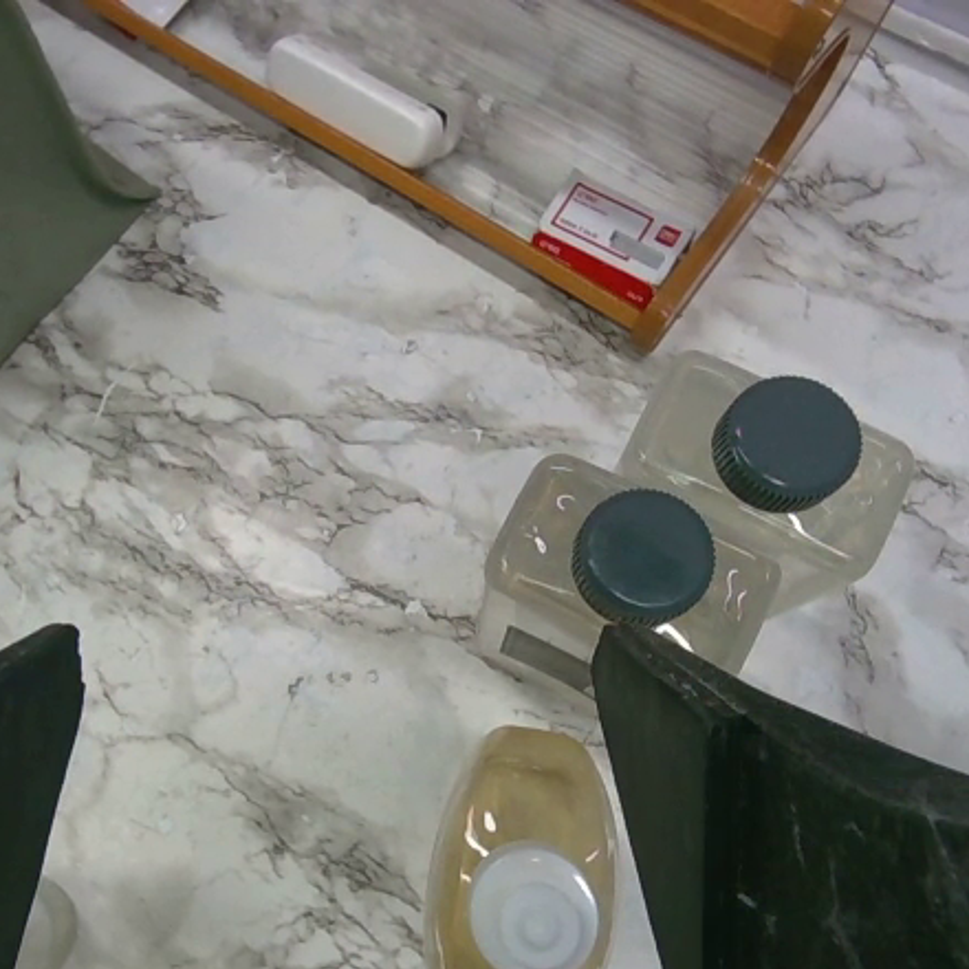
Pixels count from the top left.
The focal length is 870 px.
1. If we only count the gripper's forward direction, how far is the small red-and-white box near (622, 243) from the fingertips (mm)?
293 mm
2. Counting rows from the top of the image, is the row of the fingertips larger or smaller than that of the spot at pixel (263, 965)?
smaller
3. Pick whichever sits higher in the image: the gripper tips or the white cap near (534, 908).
the gripper tips
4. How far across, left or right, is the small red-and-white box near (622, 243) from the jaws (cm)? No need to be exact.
right by 13 cm
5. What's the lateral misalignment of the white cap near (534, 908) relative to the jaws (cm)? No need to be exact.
right by 4 cm
